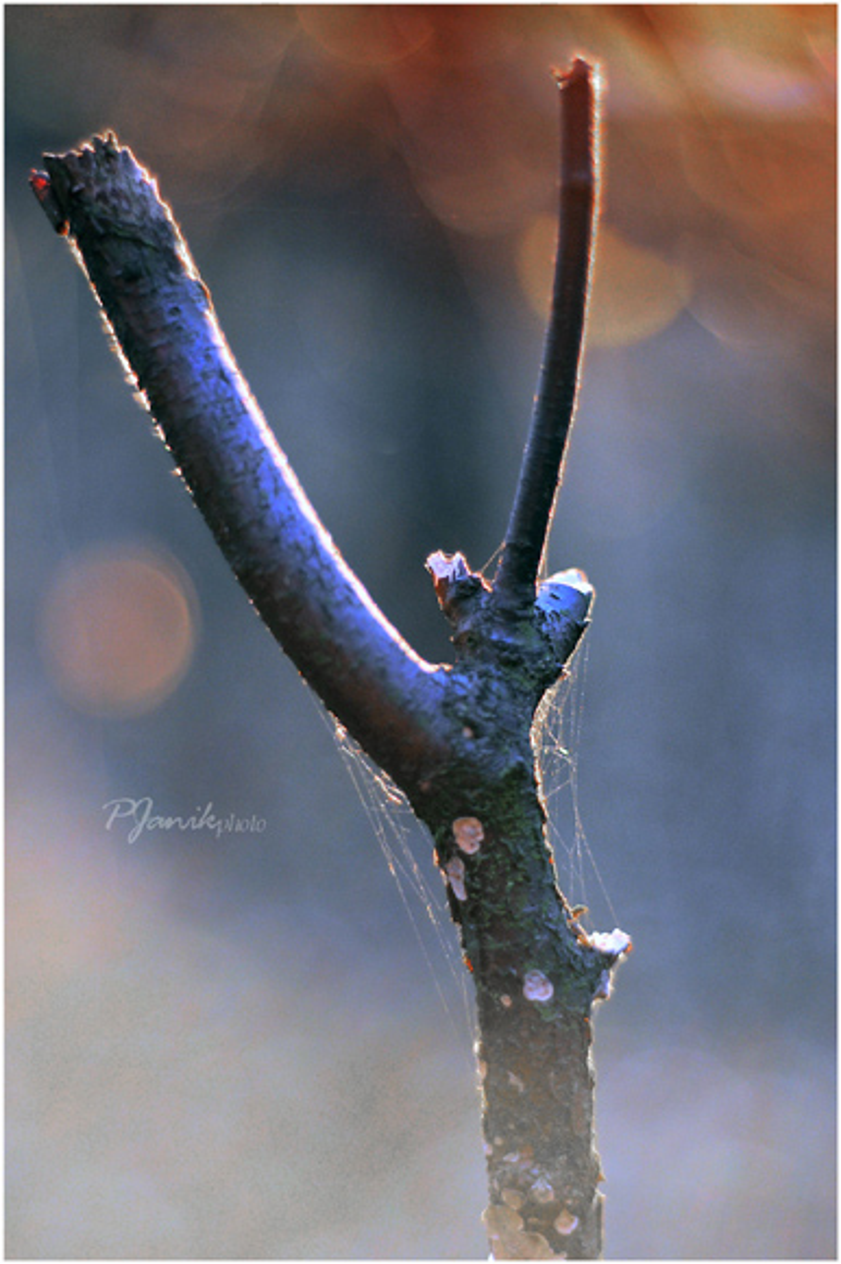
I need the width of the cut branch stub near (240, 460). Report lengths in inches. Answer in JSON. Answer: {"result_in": 0.5}
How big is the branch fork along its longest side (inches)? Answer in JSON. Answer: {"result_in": 6.1}
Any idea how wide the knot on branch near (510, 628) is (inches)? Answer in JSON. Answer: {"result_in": 0.8}
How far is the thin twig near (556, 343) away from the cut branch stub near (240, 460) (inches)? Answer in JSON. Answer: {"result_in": 1.7}
